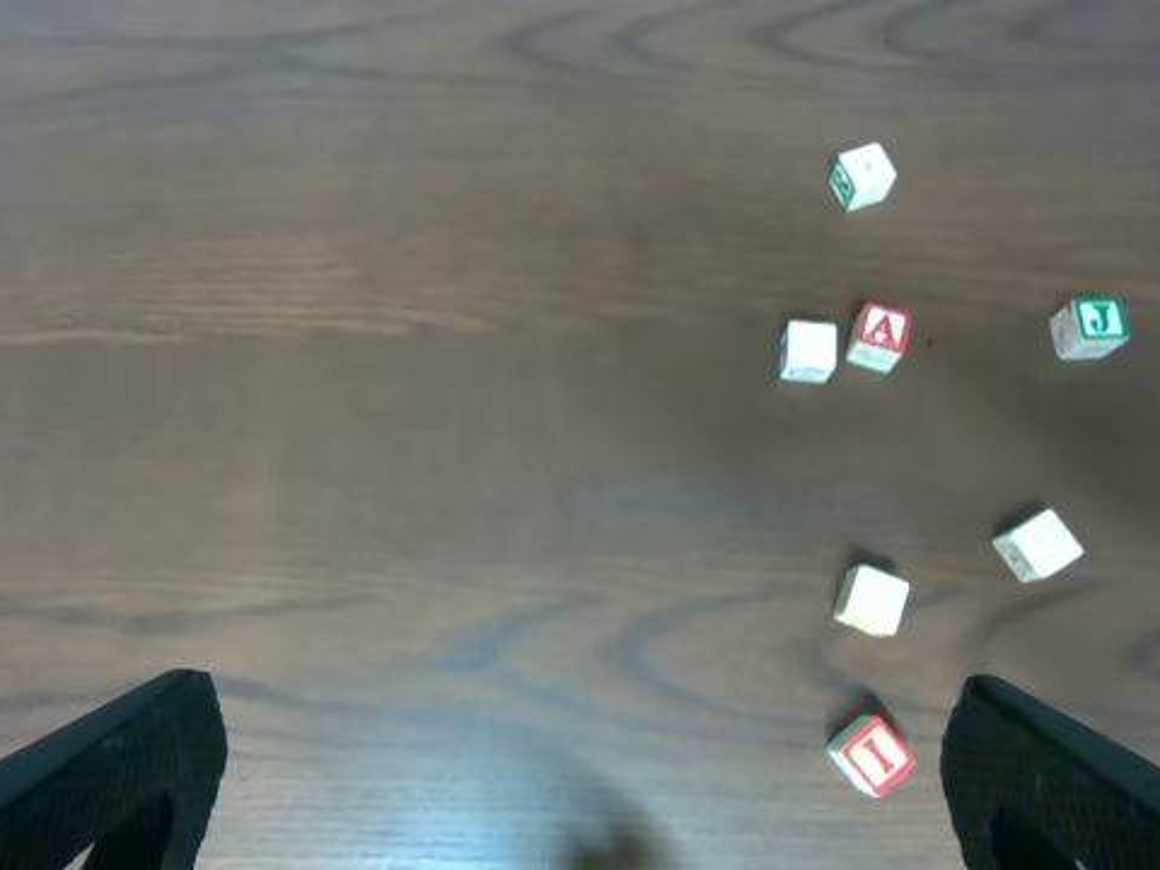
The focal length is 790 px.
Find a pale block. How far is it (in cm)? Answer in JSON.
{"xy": [873, 595], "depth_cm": 44.7}
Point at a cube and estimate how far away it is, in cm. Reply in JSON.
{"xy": [863, 177], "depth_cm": 53.2}
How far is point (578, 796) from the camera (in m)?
0.449
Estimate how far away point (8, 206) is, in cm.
59.7
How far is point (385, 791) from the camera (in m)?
0.455
